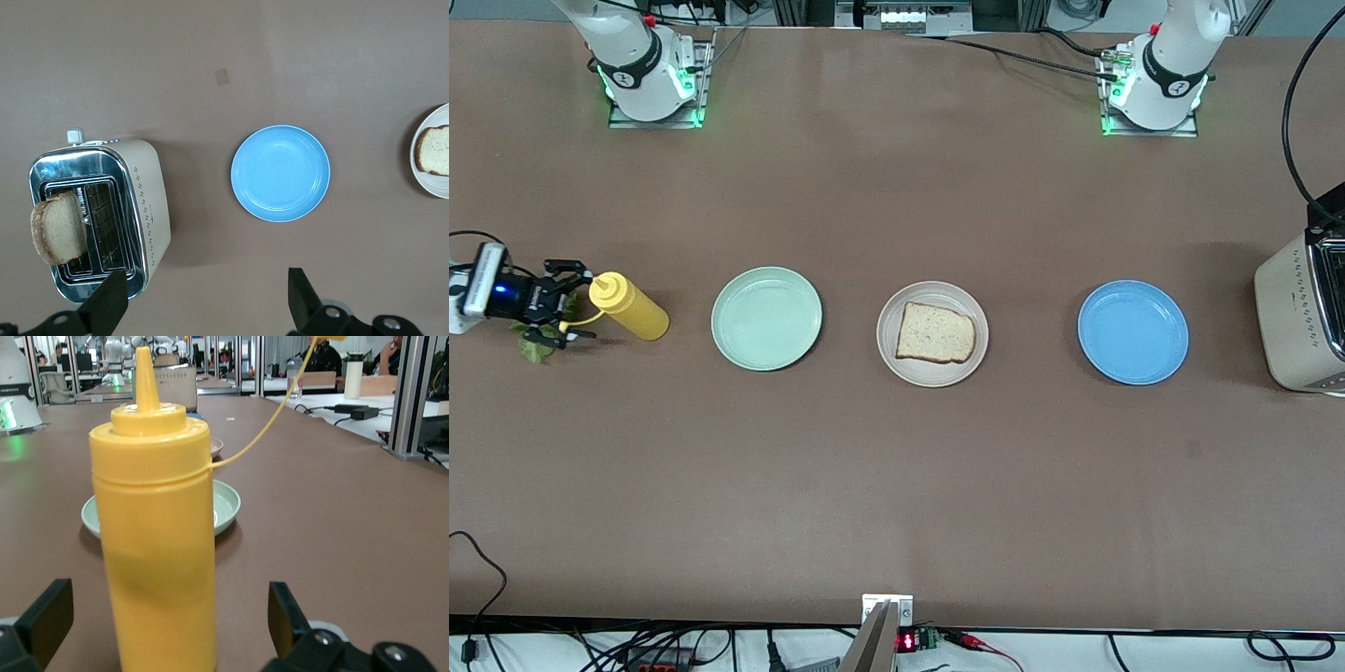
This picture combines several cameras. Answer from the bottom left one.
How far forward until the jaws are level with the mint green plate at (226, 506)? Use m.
0.269 metres
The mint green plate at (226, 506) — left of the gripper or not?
No
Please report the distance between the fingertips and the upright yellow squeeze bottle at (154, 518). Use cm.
3.9 centimetres
